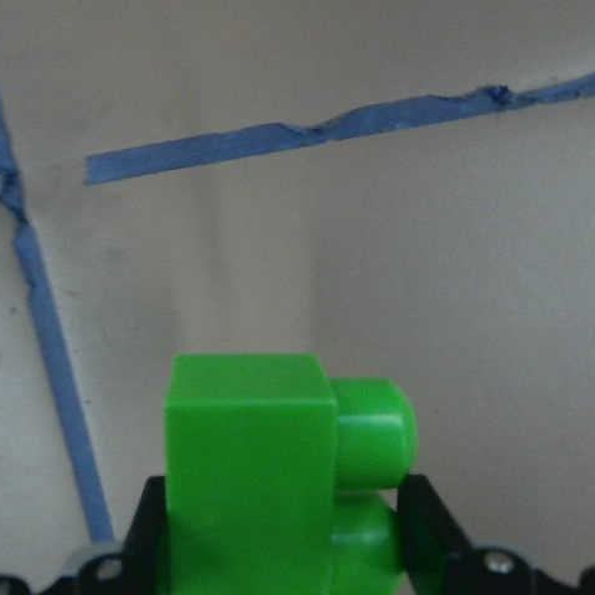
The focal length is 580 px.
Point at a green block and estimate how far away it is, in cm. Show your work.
Pixel: (267, 436)
Edge pixels: (167, 474), (404, 474)
Span in pixels = 404 - 167 = 237 px
Physical span: about 5.7 cm
Distance from the camera = focal length * physical span / span in pixels = 580 * 5.7 / 237 = 13.9 cm
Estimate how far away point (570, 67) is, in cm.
20.4
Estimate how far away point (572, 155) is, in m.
0.211
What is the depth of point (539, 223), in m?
0.217
